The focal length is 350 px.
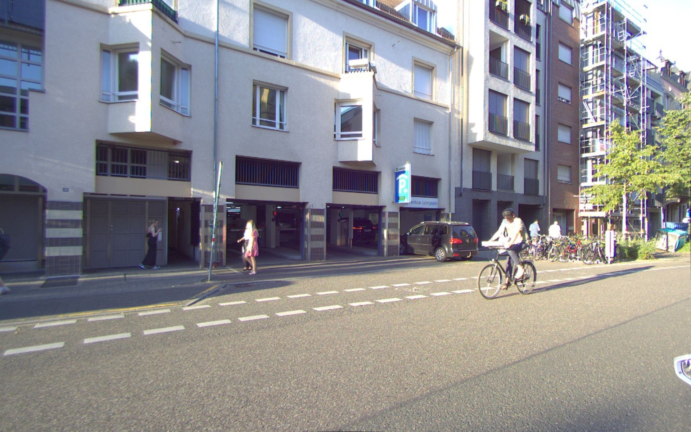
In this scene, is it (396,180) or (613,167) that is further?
(613,167)

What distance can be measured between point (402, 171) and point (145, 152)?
10094 mm

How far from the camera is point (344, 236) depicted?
20726 millimetres

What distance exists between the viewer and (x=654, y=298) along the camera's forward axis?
698 cm

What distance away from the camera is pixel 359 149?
14.7m

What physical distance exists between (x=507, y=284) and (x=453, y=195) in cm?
1172

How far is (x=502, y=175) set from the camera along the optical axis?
886 inches

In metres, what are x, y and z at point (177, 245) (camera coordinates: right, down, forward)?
(-8.50, 1.28, 17.68)

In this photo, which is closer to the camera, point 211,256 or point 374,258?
point 211,256

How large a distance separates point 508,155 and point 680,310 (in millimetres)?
17574

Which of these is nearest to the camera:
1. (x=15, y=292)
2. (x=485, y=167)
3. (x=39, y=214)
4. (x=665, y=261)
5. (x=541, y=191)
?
(x=15, y=292)

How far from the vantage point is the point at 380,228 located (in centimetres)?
1651

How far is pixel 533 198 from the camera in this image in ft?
76.7

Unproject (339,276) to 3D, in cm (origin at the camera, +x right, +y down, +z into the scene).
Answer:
(-26, 163, 1041)

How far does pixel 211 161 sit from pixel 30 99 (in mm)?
4786

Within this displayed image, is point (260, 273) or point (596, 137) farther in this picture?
point (596, 137)

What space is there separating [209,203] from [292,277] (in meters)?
4.20

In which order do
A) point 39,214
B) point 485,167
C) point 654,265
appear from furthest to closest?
1. point 485,167
2. point 654,265
3. point 39,214

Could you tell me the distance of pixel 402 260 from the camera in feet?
46.5

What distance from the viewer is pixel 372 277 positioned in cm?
1017

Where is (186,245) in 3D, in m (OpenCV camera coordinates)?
(-7.01, 1.13, 15.38)

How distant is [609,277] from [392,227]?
28.0ft

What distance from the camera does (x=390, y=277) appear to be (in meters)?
9.97
